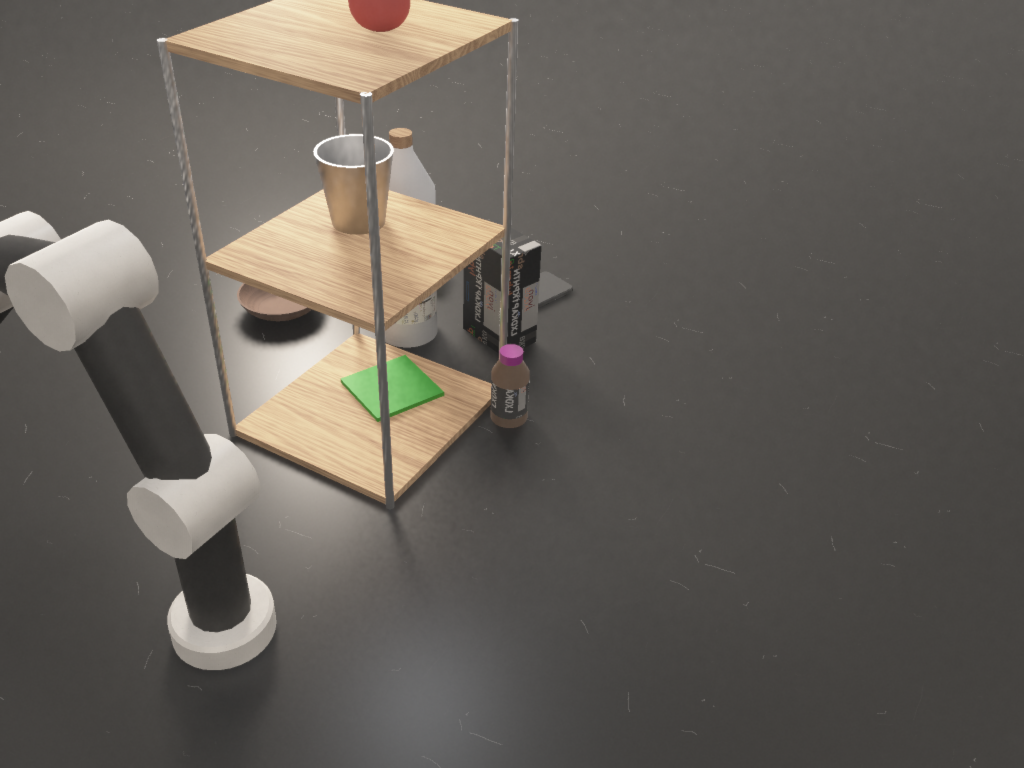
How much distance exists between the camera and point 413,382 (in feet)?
4.41

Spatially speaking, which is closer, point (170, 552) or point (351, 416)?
point (170, 552)

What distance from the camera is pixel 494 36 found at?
1029 mm

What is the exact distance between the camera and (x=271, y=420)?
1.28m

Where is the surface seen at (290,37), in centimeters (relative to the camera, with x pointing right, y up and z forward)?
(-22.1, 34.6, 98.4)

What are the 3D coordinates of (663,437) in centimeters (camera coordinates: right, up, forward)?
(19.9, -7.0, 129.5)

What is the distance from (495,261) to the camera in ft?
4.43

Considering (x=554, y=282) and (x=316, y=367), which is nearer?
(x=316, y=367)

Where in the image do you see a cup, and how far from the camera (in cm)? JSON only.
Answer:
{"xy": [352, 181], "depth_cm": 112.1}

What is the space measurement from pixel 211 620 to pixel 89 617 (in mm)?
161

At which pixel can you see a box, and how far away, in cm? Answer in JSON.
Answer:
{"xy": [489, 293], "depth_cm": 139.1}

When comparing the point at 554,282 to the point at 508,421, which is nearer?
the point at 508,421

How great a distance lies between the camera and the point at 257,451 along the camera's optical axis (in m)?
1.25

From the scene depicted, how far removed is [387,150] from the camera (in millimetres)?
1164

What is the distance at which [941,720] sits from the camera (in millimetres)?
966

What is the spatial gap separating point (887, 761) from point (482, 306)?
2.569 feet

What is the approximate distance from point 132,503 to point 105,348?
15.5 cm

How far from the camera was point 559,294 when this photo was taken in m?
1.55

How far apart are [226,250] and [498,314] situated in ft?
1.34
